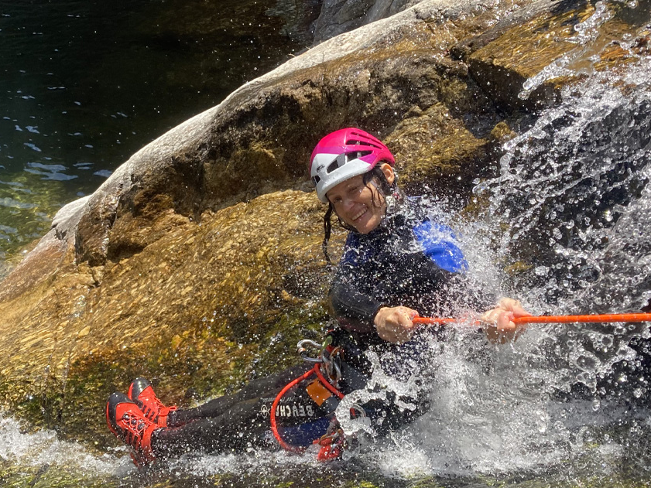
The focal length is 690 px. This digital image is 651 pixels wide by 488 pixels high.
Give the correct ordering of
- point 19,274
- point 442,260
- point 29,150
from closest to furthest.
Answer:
point 442,260, point 19,274, point 29,150

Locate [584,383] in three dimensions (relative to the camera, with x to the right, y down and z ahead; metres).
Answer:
(1.47, 0.79, 4.02)

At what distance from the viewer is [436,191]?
527cm

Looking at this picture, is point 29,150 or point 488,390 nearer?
point 488,390

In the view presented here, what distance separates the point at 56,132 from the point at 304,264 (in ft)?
30.0

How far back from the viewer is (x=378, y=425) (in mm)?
4059

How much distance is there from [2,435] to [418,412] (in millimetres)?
3489

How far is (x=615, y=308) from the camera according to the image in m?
4.00

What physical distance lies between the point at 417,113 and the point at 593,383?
2.62 meters

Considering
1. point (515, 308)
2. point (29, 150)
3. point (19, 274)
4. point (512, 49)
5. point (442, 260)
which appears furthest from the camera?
point (29, 150)

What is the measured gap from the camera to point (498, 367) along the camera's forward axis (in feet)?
13.9

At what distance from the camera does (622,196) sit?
420 cm

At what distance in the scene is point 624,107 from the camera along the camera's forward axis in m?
4.31

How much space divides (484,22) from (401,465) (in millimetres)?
3843

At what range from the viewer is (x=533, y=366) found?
4167 millimetres

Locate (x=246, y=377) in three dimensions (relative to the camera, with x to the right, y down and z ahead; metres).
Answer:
(-0.59, 0.99, 5.13)

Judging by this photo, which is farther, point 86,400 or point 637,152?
point 86,400

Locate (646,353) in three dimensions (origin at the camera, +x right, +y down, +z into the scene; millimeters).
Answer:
(1739, 593, 3854)

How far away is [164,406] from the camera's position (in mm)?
5026

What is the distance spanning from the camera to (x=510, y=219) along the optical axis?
469 centimetres

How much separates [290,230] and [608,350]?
2492 millimetres

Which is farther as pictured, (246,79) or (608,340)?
(246,79)

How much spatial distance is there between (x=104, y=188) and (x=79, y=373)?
8.50 ft
